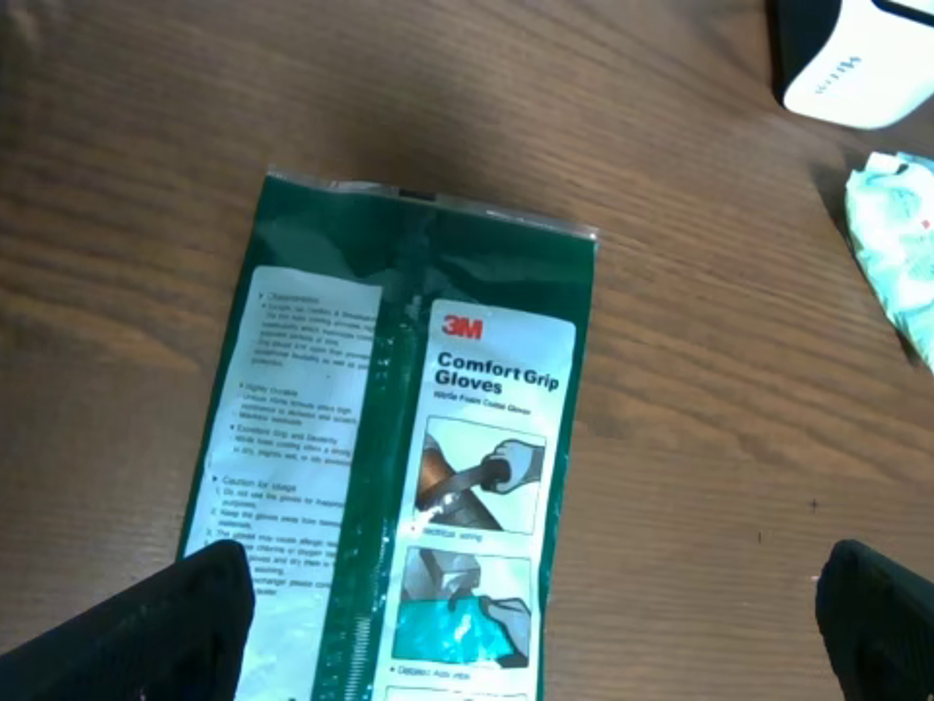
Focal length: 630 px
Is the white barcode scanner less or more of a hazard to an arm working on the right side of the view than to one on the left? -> more
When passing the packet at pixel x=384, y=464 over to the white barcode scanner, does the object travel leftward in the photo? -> no
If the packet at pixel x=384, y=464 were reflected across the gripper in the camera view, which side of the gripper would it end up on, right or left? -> right
